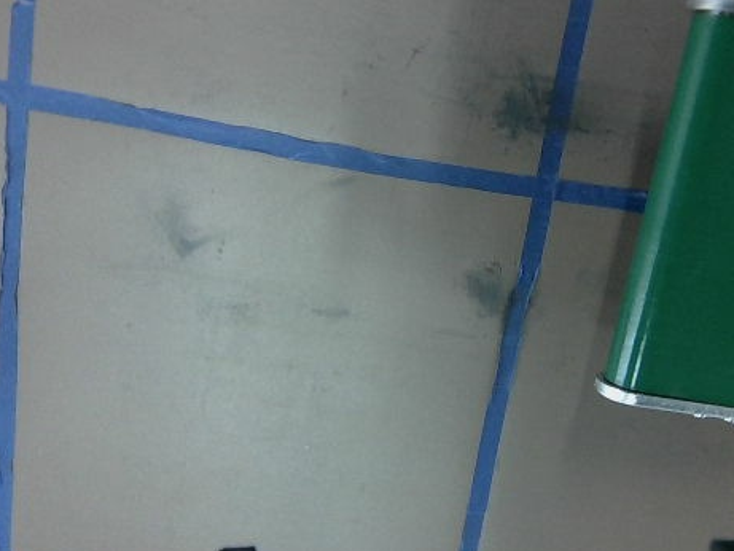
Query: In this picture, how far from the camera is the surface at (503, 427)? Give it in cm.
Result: 37.5 cm.
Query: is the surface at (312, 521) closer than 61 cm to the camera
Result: Yep.
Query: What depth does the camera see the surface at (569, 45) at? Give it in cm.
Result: 33.2 cm.
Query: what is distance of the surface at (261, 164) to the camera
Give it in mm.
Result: 347 mm.
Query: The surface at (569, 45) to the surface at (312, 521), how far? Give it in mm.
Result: 270 mm.
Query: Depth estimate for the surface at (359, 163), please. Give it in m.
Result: 0.346 m.
